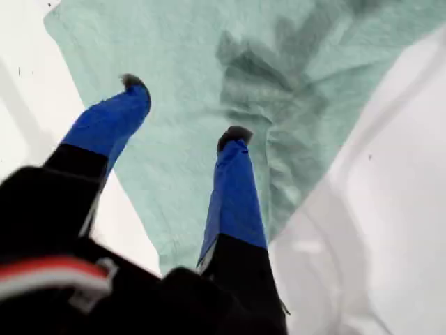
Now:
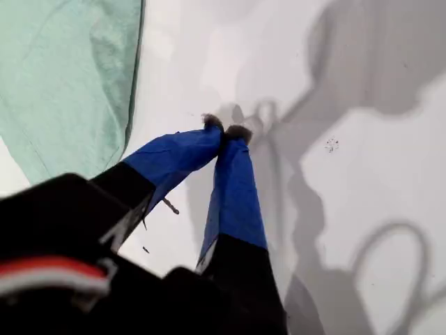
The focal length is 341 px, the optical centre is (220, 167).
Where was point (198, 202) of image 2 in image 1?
[311, 285]
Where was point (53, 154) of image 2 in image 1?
[177, 192]
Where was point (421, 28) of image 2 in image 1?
out of view
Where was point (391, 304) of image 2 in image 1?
out of view
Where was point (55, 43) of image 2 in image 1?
[218, 121]
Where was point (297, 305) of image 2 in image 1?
out of view
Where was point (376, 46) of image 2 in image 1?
out of view
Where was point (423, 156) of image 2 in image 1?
out of view
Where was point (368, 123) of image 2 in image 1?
out of view
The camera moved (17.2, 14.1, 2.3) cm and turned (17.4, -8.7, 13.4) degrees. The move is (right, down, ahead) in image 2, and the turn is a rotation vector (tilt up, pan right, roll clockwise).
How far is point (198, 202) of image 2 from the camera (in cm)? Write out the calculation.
In image 1: (311, 285)
Lens distortion: small
With the camera's turn undone = (311, 285) rotated by (-17.4, 8.7, -13.4) degrees = (436, 392)
Shift in x = 436 - 198 = 238 px
Pixels from centre = 436 - 220 = 216 px
Depth = (focal length * move right - pixels from centre * move ahead) / shift = (341 * 17.2 - 216 * 2.3) / 238 = (5865.2 - 496.8) / 238 = 5368.4 / 238 = 22.6 cm
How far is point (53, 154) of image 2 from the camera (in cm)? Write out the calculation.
In image 1: (177, 192)
Lens distortion: small
With the camera's turn undone = (177, 192) rotated by (-17.4, 8.7, -13.4) degrees = (248, 305)
Shift in x = 248 - 53 = 195 px
Pixels from centre = 248 - 220 = 28 px
Depth = (focal length * move right - pixels from centre * move ahead) / shift = (341 * 17.2 - 28 * 2.3) / 195 = (5865.2 - 64.4) / 195 = 5800.8 / 195 = 29.7 cm
